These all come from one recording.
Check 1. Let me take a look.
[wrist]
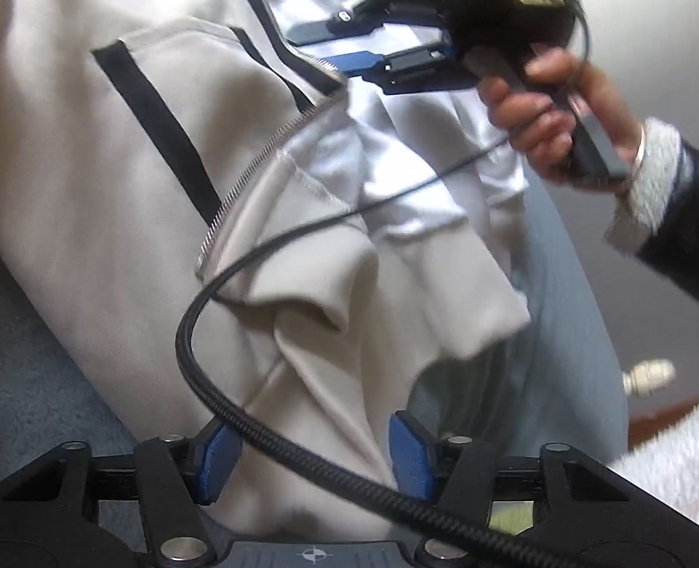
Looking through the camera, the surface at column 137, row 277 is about 175 millimetres away.
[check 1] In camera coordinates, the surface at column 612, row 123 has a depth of 247 millimetres.
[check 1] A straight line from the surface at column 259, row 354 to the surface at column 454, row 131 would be 264 millimetres long.
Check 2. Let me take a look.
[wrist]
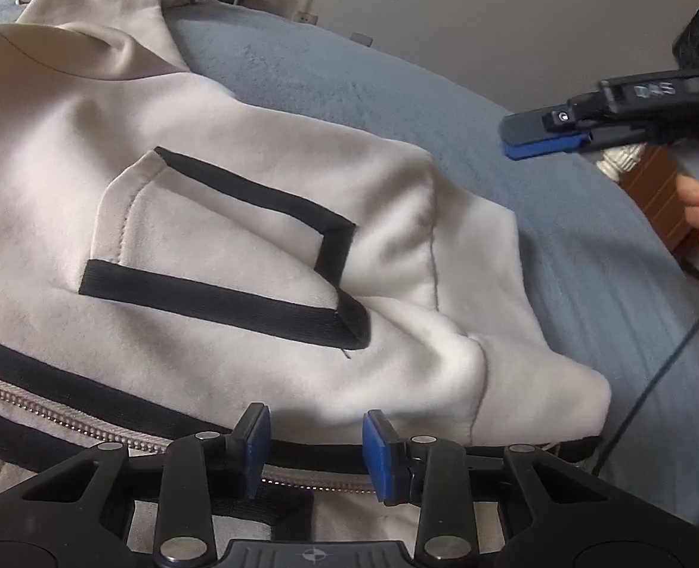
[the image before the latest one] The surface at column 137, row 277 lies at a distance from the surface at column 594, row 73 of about 294 millimetres.
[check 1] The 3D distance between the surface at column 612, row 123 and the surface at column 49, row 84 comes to 322 millimetres.
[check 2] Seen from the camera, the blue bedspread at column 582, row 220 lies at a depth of 419 millimetres.
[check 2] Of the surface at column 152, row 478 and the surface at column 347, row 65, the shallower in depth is the surface at column 152, row 478.
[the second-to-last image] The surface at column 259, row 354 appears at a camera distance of 212 millimetres.
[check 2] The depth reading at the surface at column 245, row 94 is 323 millimetres.
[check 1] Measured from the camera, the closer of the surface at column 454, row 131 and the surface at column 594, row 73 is the surface at column 594, row 73.
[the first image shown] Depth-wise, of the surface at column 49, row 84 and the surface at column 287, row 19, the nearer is the surface at column 49, row 84.
